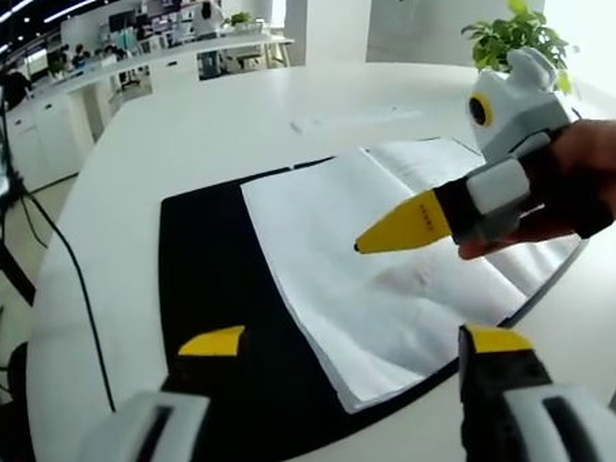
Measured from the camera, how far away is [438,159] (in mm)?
386

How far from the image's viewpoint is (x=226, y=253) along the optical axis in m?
0.281

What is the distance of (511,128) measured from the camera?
14.2 cm

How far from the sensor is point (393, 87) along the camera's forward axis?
0.730 m

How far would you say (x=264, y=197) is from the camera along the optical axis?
13.52 inches

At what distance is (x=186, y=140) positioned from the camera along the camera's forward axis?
49.0 centimetres

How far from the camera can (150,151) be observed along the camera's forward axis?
1.539ft

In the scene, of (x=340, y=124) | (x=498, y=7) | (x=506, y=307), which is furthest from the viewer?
(x=498, y=7)

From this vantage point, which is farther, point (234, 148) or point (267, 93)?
point (267, 93)

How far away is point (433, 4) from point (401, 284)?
3211 millimetres

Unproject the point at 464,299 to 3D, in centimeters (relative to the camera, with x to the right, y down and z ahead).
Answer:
(13.1, 6.3, 21.6)

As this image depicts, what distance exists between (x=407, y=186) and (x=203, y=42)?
3.039 m

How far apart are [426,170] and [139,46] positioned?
4.304 meters

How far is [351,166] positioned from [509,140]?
0.241 metres

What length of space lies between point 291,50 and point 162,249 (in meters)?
3.016

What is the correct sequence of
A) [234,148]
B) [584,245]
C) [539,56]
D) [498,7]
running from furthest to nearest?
[498,7], [234,148], [584,245], [539,56]

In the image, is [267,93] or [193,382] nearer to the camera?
[193,382]

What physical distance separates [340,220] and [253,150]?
217 mm

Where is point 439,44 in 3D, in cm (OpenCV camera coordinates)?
(129.5, -190.9, 224.4)

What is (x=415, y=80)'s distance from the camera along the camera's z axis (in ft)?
2.690

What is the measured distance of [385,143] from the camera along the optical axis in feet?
1.473

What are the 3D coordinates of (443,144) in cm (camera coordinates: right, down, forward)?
(23.0, -14.6, 43.4)

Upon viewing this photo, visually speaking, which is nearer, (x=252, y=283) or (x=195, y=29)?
(x=252, y=283)
